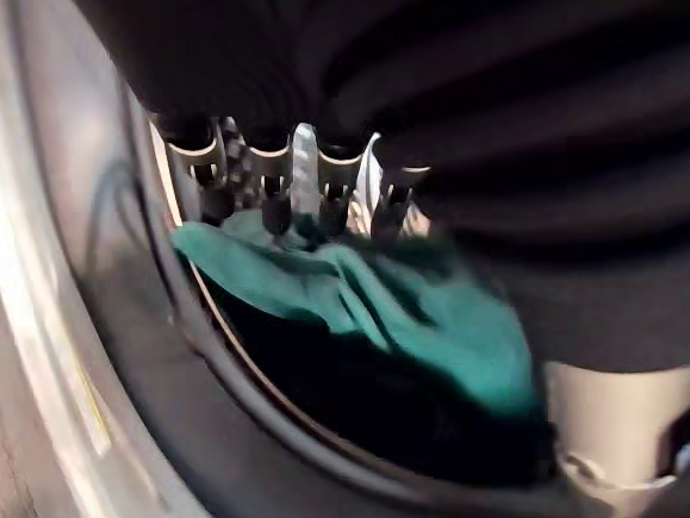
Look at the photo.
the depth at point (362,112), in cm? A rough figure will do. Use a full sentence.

Point (362,112) appears at a camera distance of 7 centimetres.

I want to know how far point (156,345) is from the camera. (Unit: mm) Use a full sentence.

Point (156,345) lies at roughly 148 millimetres from the camera.

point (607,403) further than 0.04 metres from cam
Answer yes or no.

yes

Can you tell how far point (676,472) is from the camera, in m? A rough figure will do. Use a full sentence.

The camera sees point (676,472) at a depth of 0.07 metres.

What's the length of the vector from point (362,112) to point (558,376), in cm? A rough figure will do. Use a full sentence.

From point (362,112) to point (558,376) it is 7 centimetres.

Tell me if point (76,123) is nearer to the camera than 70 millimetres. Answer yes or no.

no

